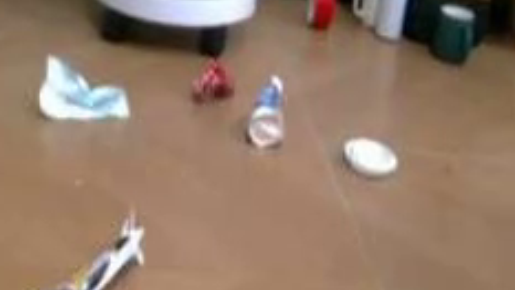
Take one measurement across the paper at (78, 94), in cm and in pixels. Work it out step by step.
True size: about 15.6 cm
Edge pixels: (43, 86), (127, 107)
Apparent size = sqrt((127 - 43)^2 + (107 - 86)^2) = 87 px
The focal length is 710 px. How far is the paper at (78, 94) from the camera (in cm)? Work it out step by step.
Depth = focal length * true size / apparent size = 710 * 15.6 / 87 = 127.3 cm
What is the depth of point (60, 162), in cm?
117.8
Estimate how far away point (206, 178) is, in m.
1.183
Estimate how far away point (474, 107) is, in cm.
155.0
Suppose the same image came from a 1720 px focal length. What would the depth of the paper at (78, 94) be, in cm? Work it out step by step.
Depth = focal length * true size / apparent size = 1720 * 15.6 / 87 = 308.4 cm
